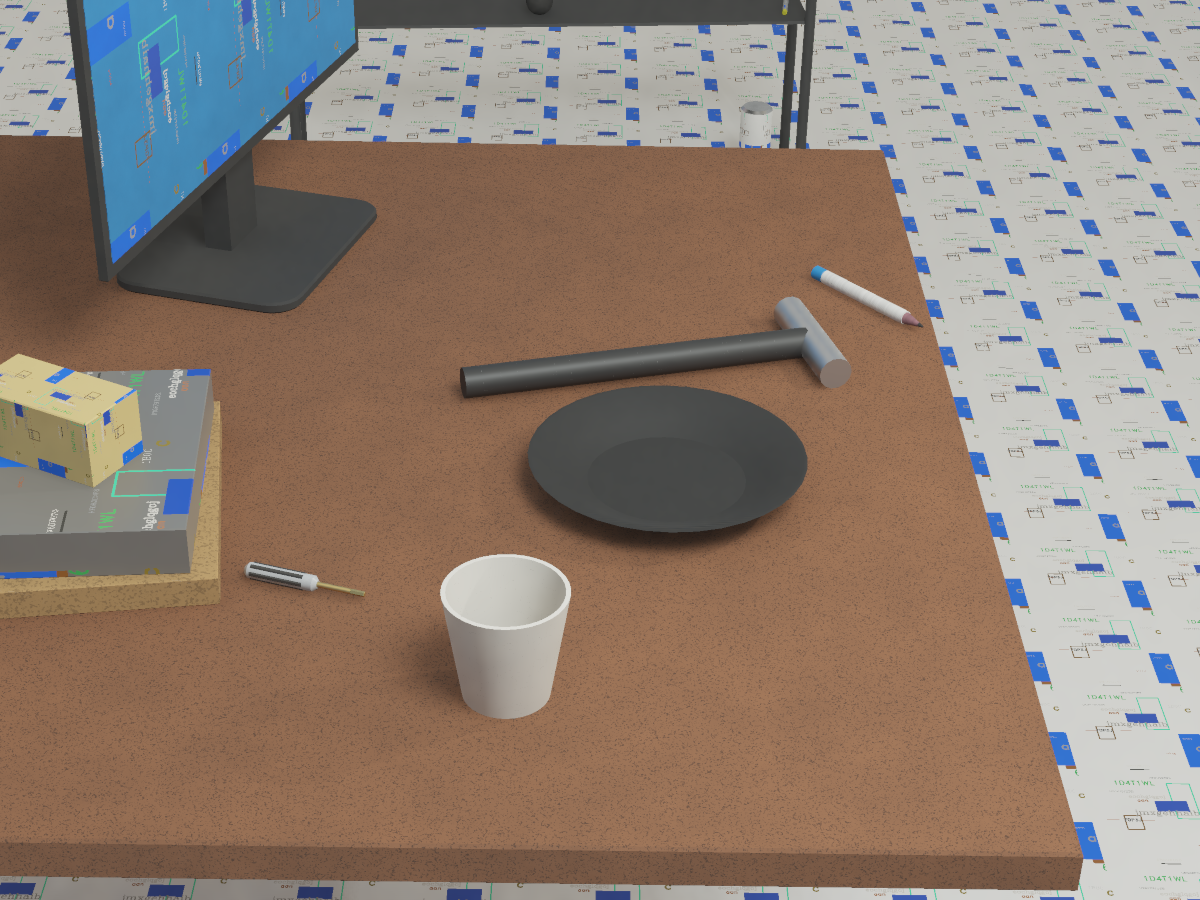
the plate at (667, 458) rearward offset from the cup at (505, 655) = 0.3 m.
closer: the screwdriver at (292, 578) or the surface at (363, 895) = The screwdriver at (292, 578).
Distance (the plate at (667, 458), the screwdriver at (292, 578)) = 0.3 m.
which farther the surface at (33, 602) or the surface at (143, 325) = The surface at (143, 325).
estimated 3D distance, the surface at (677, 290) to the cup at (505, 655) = 0.6 m.
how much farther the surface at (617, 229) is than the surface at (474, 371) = 0.3 m.
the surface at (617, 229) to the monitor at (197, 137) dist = 0.4 m.
